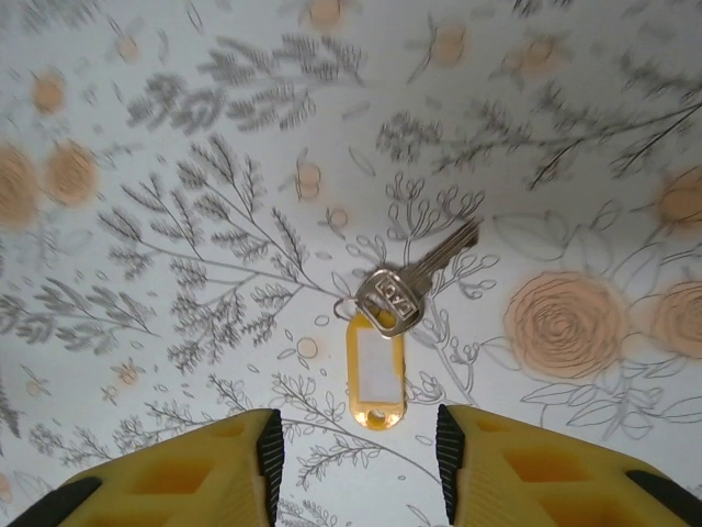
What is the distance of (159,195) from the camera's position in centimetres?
18.6

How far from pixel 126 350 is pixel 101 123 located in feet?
0.345

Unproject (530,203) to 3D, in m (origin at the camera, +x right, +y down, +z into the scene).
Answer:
(0.060, -0.020, 0.146)

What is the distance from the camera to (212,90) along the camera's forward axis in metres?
0.173

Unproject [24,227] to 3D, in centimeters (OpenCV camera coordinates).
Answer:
(-16.4, -1.8, 21.1)

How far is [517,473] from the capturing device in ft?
0.230

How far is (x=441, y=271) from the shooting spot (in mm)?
158

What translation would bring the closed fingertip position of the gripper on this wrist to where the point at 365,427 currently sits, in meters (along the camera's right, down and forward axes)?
(0.003, 0.031, 0.080)

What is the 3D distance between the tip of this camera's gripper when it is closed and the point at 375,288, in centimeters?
7.6

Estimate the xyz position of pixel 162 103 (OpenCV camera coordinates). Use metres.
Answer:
(-0.081, -0.068, 0.180)

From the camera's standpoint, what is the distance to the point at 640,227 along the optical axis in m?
0.138

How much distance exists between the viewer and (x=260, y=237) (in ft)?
0.577

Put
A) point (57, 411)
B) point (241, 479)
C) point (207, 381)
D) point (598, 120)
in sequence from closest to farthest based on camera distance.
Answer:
point (241, 479) → point (598, 120) → point (207, 381) → point (57, 411)

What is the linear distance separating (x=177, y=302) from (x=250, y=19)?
0.399 ft

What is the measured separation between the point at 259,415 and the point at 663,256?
13.4 centimetres

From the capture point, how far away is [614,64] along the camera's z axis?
0.134 metres

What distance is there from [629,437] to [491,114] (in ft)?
0.399

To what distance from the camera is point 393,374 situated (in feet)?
0.548

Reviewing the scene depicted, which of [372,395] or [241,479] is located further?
[372,395]

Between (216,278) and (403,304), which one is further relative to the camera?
(216,278)

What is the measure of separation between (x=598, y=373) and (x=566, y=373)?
0.010 metres

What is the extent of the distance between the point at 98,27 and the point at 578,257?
0.710ft

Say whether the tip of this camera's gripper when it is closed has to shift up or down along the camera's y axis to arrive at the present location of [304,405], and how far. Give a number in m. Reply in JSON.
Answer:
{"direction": "down", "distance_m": 0.024}

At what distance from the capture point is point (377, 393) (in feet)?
0.557

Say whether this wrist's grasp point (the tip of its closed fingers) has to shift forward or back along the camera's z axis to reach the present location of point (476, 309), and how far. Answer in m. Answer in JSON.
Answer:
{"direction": "forward", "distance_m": 0.063}

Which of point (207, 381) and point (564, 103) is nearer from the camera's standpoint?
point (564, 103)

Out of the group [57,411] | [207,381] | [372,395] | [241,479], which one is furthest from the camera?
[57,411]
